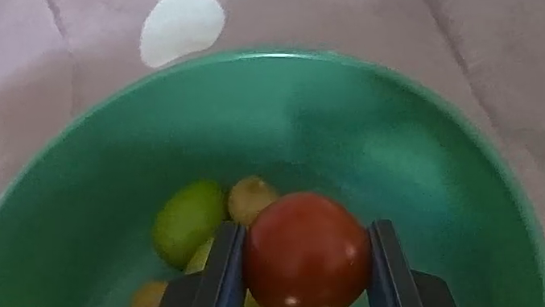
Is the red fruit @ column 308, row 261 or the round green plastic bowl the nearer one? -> The red fruit sits closer.
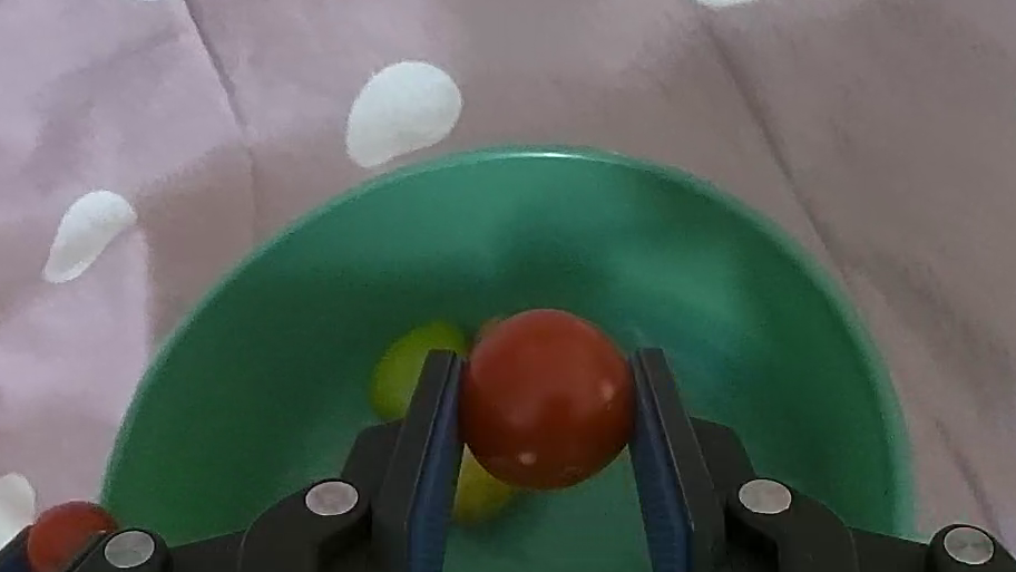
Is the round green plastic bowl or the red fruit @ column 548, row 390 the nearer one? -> The red fruit sits closer.
